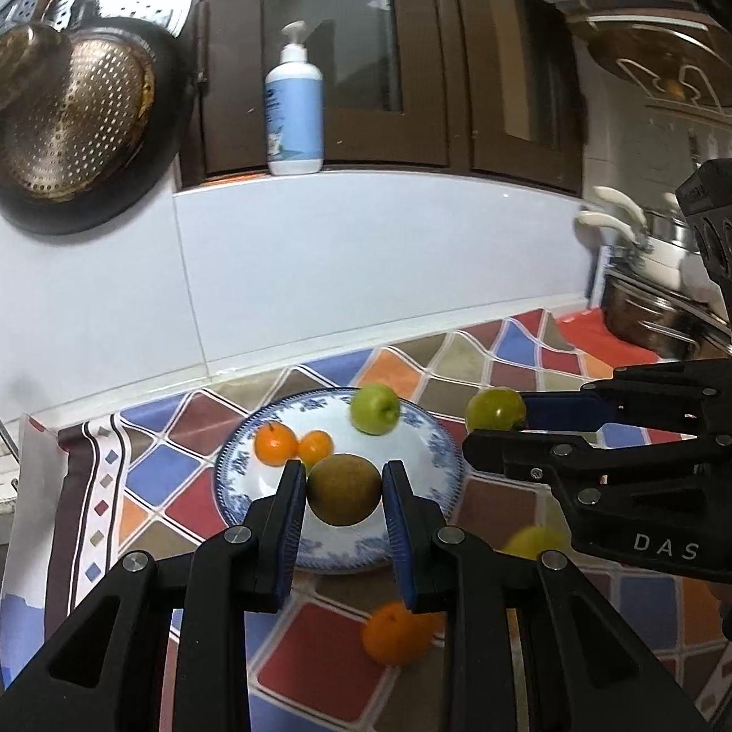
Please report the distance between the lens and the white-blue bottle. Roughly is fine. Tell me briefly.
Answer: Estimated at 25 cm.
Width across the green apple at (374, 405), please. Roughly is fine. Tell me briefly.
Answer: Looks like 5 cm.
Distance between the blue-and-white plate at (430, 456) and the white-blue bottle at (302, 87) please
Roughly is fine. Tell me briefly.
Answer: About 39 cm apart.
